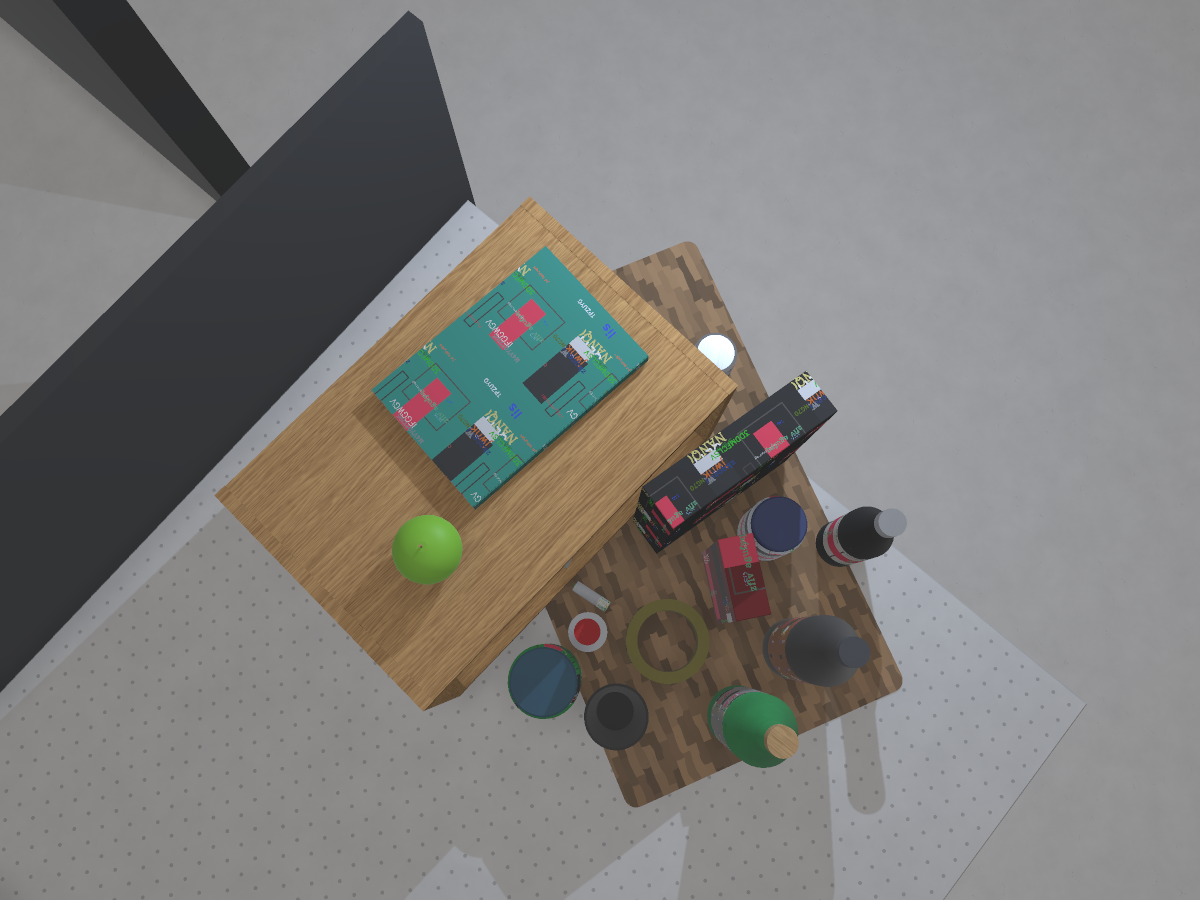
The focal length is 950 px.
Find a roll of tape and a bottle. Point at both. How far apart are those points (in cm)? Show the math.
Roll of tape: at (698, 651), depth ≈ 117.8 cm
Bottle: at (753, 725), depth ≈ 96.1 cm
Offset across the image ≈ 4.4 cm
Depth offset = 117.8 - 96.1 = 21.7 cm
Distance = √(offset across the image² + depth offset²) = √(4.4² + 21.7²) = 22.1 cm
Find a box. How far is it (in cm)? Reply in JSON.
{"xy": [731, 461], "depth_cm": 95.9}
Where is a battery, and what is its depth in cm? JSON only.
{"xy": [591, 596], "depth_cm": 120.1}
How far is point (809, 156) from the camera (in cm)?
208.9
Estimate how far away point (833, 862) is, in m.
1.154
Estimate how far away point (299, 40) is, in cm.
214.6
